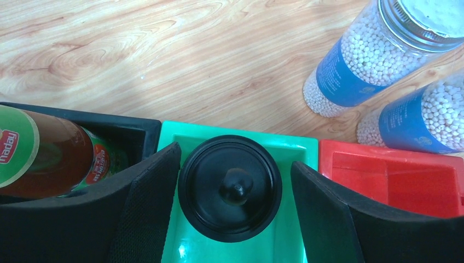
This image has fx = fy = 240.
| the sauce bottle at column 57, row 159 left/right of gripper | left |
